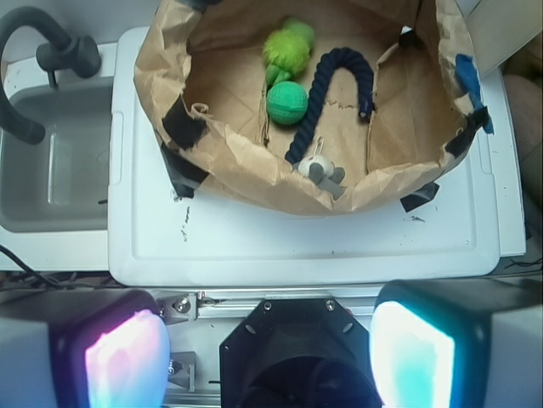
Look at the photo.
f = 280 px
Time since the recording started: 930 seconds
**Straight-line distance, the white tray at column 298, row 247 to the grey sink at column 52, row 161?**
Approx. 36.0 cm.

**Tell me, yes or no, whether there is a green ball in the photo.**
Yes, there is.

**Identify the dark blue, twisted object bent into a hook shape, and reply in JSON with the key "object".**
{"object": "rope"}

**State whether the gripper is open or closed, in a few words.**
It is open.

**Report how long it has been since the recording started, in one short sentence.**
It has been 930 seconds since the recording started.

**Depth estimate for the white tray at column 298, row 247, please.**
Approx. 28.5 cm.

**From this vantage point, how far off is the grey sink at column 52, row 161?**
Approx. 37.8 cm.

